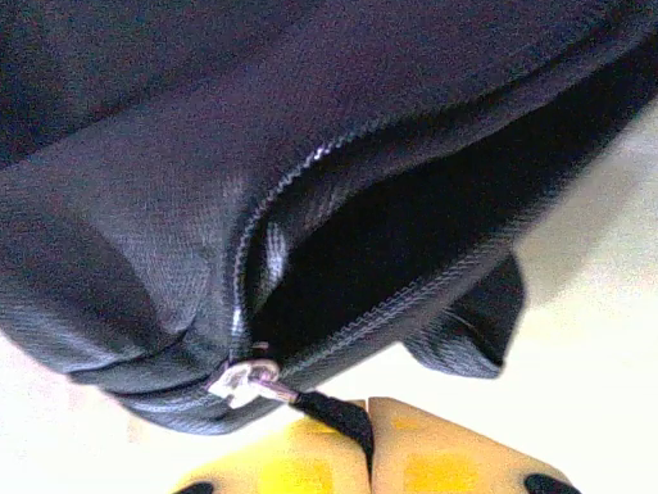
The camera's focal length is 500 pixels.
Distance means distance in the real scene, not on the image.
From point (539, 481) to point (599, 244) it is 4 inches.
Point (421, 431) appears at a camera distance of 3 inches.
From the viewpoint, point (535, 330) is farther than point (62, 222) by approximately 2 inches.
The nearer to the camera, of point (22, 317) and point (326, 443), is point (326, 443).
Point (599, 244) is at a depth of 6 inches.
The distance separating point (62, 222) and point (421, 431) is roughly 3 inches.
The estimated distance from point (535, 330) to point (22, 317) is 6 inches.
